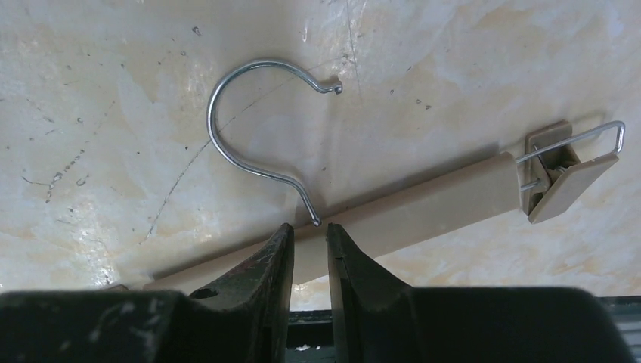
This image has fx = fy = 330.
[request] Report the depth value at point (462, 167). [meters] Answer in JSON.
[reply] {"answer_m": 0.157}
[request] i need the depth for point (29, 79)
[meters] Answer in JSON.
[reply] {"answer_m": 0.105}
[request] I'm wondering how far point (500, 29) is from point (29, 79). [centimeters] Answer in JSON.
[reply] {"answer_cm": 16.4}
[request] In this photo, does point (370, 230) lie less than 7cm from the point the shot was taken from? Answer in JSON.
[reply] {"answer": false}
